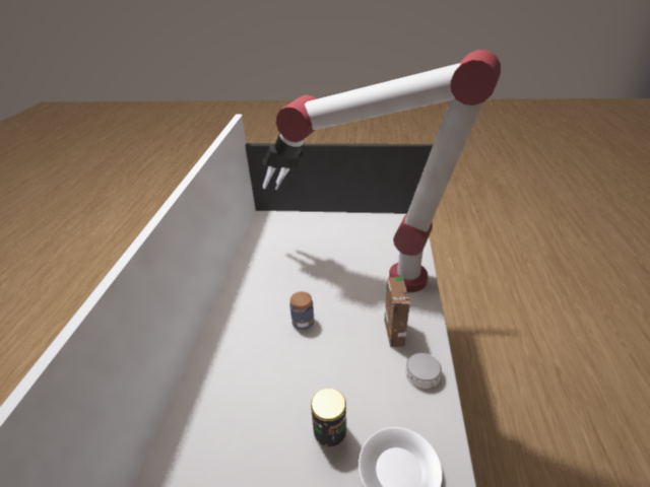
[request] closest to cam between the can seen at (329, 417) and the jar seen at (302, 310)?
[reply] The can.
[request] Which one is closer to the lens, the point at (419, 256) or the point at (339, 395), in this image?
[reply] The point at (339, 395).
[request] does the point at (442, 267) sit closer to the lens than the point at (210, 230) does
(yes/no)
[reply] No.
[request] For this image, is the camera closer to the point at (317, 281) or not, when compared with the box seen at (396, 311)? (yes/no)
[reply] No.
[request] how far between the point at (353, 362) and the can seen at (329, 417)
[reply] 24.7 cm.
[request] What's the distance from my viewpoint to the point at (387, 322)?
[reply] 109.0 cm.
